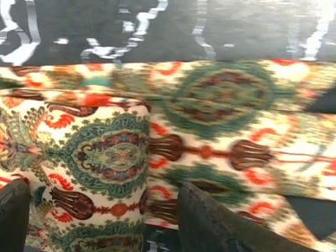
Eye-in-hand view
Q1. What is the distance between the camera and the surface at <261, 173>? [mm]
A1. 152 millimeters

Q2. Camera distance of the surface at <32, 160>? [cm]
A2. 12.8 centimeters

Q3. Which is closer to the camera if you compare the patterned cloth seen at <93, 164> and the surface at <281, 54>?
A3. The patterned cloth seen at <93, 164>

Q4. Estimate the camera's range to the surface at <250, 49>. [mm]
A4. 159 millimeters

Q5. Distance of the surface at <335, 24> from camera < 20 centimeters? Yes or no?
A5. Yes

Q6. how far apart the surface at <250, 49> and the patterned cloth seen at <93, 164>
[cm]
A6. 8.0 centimeters

